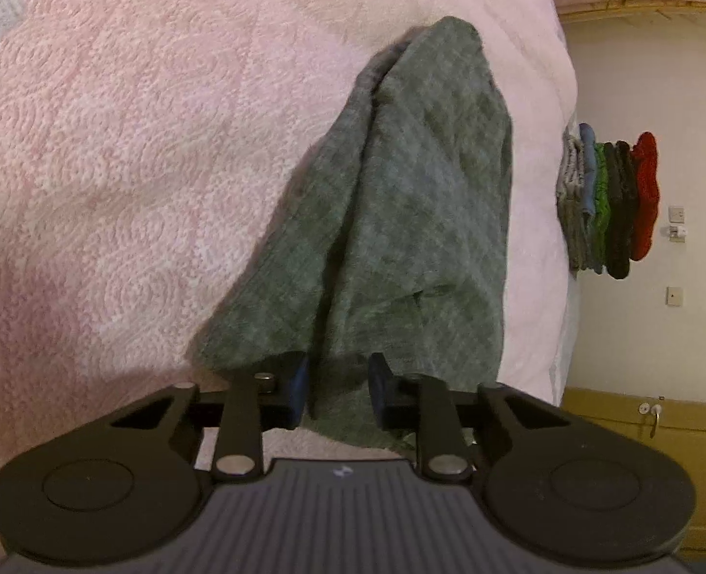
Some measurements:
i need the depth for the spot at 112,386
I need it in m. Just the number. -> 0.102
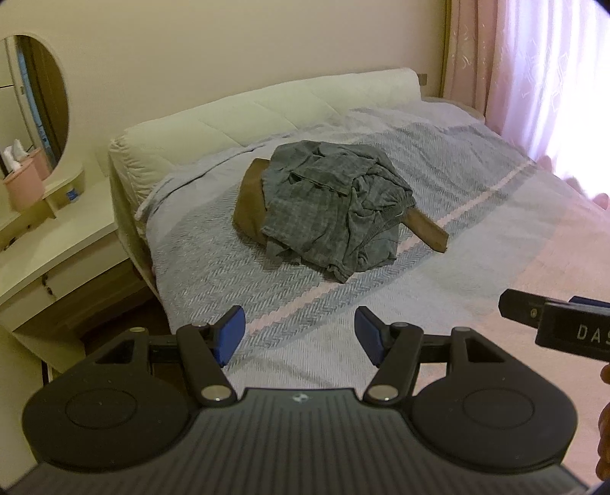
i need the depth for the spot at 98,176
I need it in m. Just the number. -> 0.768
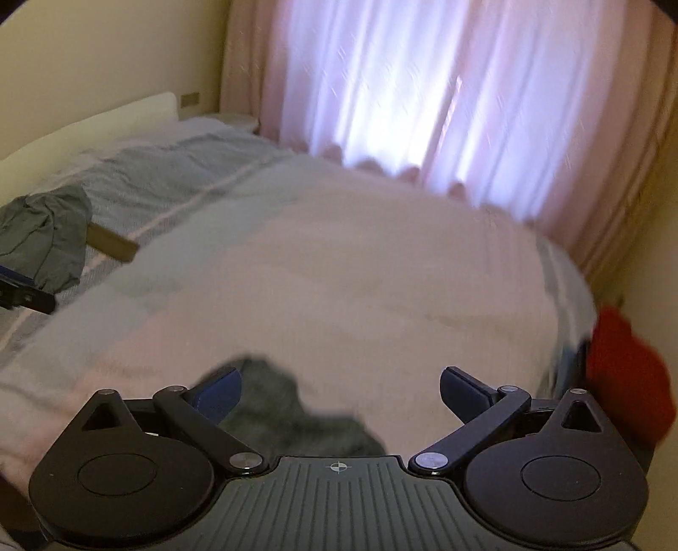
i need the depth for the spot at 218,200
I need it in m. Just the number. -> 0.889
